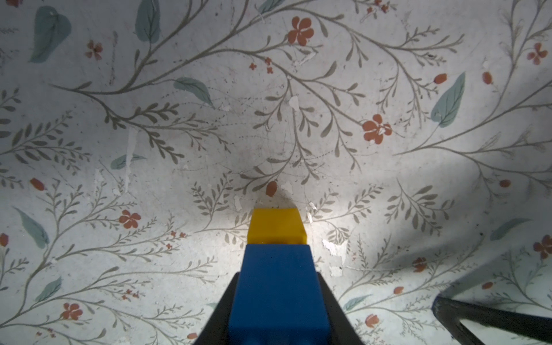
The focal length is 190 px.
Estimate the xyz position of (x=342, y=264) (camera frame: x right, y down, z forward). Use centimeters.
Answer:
(5.1, 6.6, 14.8)

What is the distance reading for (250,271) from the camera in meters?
0.080

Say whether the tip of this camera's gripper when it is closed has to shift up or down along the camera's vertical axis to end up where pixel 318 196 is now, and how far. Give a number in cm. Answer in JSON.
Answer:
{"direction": "up", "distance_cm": 3.5}

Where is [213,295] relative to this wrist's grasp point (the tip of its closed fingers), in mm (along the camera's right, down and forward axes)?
(-48, 38, 54)

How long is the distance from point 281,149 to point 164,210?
9.1 centimetres

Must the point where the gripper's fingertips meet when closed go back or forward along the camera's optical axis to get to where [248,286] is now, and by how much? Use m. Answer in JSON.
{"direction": "back", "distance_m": 0.022}

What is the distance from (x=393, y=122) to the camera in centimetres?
13.0

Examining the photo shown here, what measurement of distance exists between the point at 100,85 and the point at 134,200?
0.233 feet

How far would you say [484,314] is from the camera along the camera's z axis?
13.6 cm

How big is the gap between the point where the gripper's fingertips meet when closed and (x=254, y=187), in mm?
59

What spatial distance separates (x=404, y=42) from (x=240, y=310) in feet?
0.529

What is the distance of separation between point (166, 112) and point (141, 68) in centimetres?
2.8

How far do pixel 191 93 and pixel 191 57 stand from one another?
0.020 m

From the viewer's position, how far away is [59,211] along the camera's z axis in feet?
0.440

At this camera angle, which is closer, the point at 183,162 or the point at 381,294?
the point at 183,162

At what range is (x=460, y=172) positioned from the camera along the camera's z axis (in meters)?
0.137

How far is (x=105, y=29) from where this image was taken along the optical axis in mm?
115

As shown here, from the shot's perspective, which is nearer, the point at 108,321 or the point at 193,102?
the point at 193,102

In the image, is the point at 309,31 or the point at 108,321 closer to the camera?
the point at 309,31

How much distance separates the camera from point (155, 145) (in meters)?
0.128

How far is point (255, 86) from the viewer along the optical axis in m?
0.123

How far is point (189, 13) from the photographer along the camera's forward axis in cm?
11.5

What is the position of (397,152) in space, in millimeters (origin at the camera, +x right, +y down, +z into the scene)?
(84, -13, 133)

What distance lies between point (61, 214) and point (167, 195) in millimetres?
76

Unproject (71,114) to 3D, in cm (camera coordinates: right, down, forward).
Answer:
(-13.0, -3.4, 12.3)
